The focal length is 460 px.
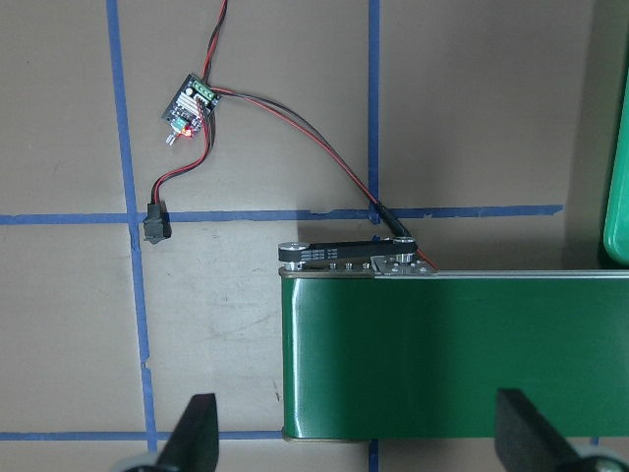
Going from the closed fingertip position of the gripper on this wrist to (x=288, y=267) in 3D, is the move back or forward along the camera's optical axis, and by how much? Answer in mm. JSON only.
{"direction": "forward", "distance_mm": 229}

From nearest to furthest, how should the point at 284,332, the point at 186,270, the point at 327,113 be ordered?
the point at 284,332 < the point at 327,113 < the point at 186,270

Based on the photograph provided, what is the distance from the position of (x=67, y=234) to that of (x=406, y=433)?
37.7 centimetres

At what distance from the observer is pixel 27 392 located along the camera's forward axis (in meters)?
0.48

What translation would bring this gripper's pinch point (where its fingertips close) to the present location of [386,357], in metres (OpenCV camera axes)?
(0.048, 0.047, 0.236)

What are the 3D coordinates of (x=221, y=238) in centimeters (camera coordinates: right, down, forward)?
(-9.5, 0.1, 45.4)

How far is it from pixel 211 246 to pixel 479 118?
0.942ft

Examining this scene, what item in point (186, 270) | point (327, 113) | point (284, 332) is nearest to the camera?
point (284, 332)

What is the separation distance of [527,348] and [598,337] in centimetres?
6.2

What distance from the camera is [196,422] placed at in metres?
0.13

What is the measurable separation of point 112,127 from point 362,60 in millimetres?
245

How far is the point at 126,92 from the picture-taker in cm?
42.9

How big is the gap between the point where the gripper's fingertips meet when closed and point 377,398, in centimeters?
26.1

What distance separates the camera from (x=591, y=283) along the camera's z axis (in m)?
0.39

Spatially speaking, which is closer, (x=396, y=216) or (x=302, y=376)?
(x=302, y=376)

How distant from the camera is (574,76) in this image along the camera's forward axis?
42.5 cm

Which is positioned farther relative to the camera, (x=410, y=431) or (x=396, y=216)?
(x=396, y=216)

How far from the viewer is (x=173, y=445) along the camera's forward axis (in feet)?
0.38

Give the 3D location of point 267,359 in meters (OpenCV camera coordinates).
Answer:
(-0.052, 0.127, 0.477)

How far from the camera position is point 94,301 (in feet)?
1.53

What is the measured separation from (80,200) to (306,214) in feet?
0.73

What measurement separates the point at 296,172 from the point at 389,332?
0.17m

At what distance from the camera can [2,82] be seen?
42.7 centimetres

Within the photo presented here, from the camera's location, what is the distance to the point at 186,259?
45.8cm

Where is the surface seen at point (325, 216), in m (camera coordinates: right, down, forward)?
(0.009, -0.021, 0.450)

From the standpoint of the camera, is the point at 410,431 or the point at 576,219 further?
the point at 576,219

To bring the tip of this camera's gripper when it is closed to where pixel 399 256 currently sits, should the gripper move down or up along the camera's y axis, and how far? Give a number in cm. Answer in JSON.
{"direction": "up", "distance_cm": 4.1}
